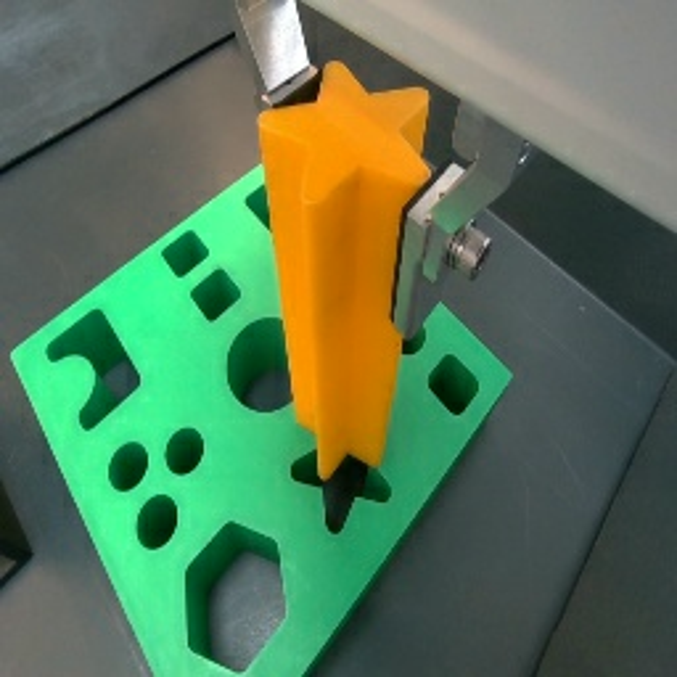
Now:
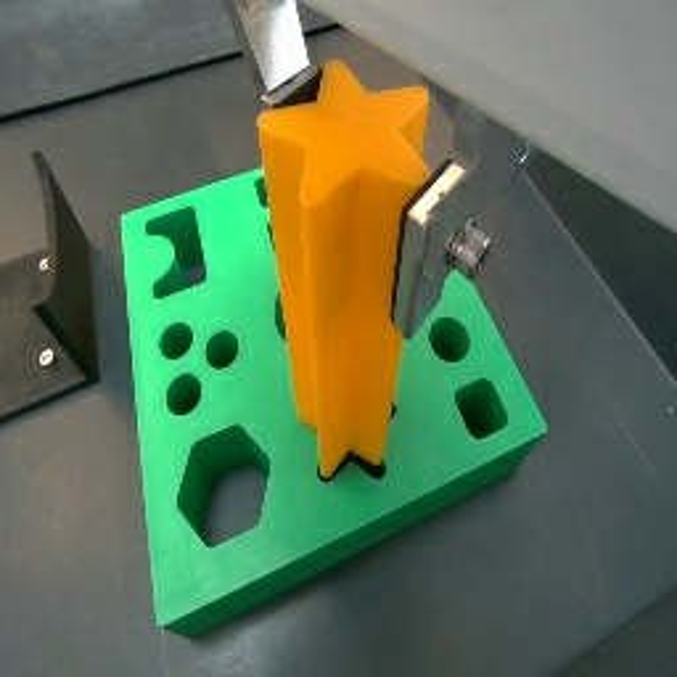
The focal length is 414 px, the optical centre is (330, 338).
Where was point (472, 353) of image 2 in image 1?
[430, 336]
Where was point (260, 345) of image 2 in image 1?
[225, 425]
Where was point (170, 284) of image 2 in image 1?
[98, 407]
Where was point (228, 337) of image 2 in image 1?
[187, 433]
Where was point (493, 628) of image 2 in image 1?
[512, 575]
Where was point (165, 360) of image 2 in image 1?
[122, 495]
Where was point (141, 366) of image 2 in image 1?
[95, 515]
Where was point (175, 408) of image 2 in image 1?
[153, 541]
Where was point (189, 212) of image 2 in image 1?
[95, 317]
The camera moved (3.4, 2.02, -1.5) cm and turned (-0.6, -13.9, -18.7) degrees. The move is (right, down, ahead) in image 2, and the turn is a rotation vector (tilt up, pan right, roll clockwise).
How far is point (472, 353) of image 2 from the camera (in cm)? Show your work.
Match in image 1: (430, 336)
Lens distortion: small
Corrected for the turn = (430, 336) rotated by (0.6, 13.9, 18.7) degrees = (539, 384)
Parallax in x = 539 − 472 = 67 px
Pixels from centre = 539 − 330 = 209 px
Depth = (focal length × move right − pixels from centre × move ahead) ÷ parallax = (414 × 3.4 − 209 × (-1.5)) ÷ 67 = (1407.6 − (-313.5)) ÷ 67 = 1721.1 ÷ 67 = 25.7 cm
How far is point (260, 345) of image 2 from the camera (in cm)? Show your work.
Match in image 1: (225, 425)
Lens distortion: small, but non-square pixels can throw off triangulation
Depth by eye ≈ 26.5 cm
